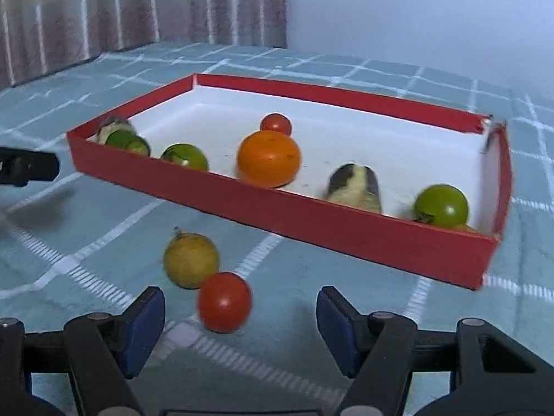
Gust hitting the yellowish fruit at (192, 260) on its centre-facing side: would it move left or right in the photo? Left
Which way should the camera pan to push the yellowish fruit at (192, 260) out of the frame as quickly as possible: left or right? Right
